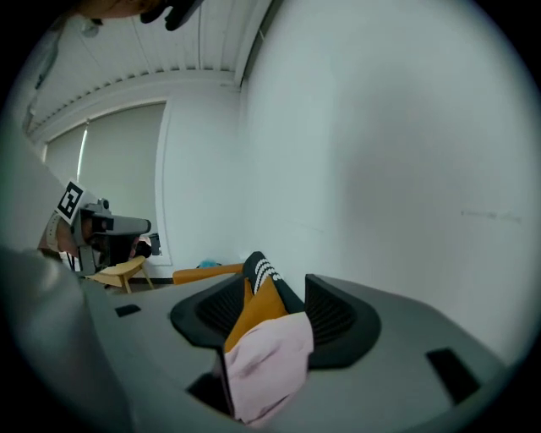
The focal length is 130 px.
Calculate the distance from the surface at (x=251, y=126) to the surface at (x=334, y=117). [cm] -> 99.9 cm.
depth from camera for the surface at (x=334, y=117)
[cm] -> 25.9 cm.
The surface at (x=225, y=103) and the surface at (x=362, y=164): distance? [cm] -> 188.1 cm.
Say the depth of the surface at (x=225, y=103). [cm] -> 129.0 cm.
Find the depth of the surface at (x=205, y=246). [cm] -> 142.4 cm.
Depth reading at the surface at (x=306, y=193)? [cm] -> 39.4 cm.
